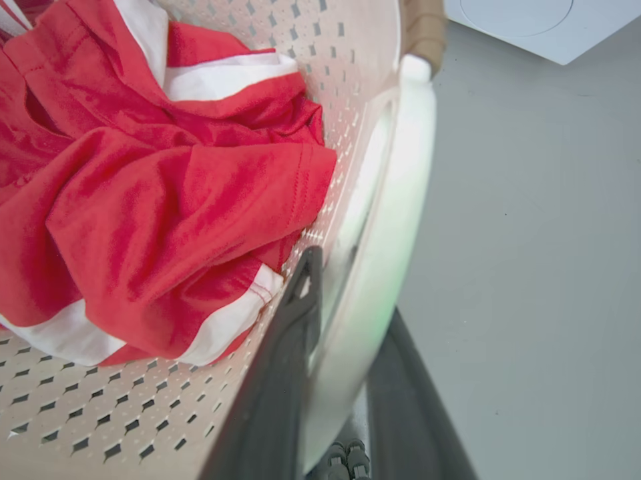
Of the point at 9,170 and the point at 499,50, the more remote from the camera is the point at 499,50.
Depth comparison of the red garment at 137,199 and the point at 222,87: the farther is the point at 222,87.
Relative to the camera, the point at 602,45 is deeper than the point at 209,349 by 220 millimetres.
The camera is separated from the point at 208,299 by 179 millimetres.
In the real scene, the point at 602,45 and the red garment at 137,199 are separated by 563 millimetres, point to point.
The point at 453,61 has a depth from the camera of 398 millimetres.
